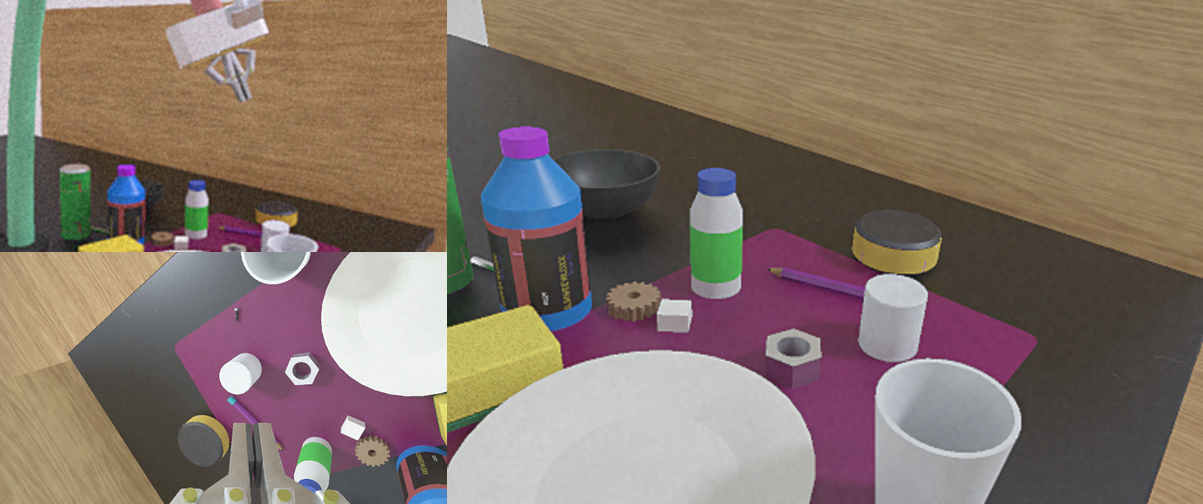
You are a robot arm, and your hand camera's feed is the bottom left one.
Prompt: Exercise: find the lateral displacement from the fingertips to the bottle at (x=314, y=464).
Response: 10.0 cm to the right to line up with the bottle at (x=314, y=464).

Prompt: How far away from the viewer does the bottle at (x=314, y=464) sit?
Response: The depth is 35.9 cm.

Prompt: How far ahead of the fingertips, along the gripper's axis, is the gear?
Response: The gear is 18.1 cm ahead.

